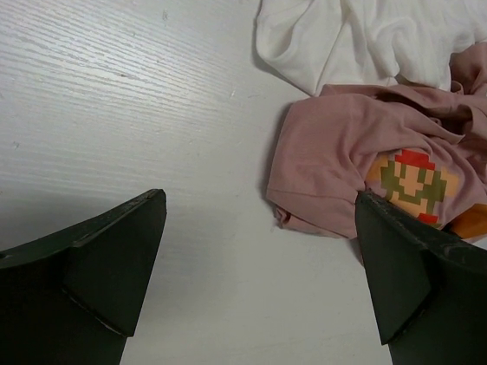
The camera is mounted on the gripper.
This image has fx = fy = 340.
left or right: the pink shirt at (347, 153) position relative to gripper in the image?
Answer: right
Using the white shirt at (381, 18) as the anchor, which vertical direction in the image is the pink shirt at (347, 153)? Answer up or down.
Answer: down
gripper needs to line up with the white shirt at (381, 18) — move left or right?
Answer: right
